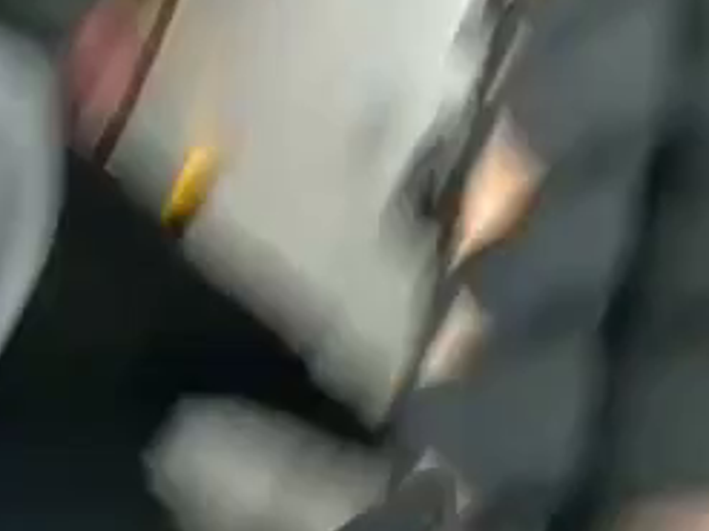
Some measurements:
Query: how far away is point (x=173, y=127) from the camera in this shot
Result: The camera is 247.8 centimeters from point (x=173, y=127).
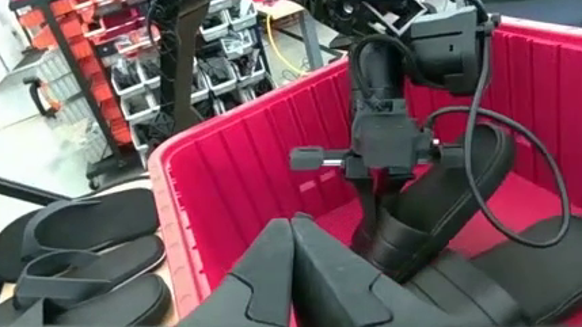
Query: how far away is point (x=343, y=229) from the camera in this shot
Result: The camera is 59.1 centimeters from point (x=343, y=229).
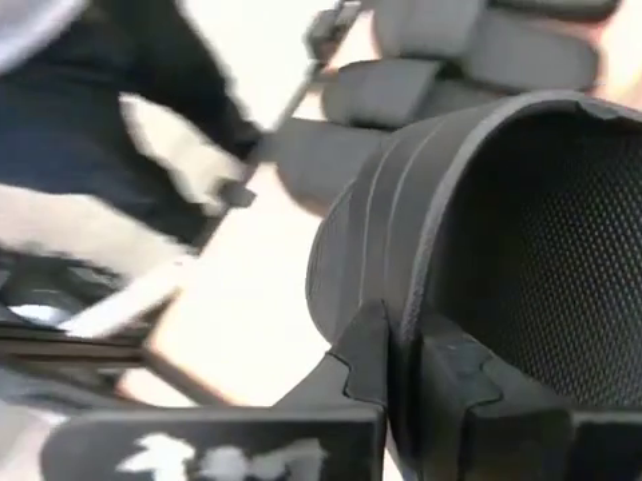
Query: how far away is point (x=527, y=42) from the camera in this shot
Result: The camera is 49.6 centimeters from point (x=527, y=42).
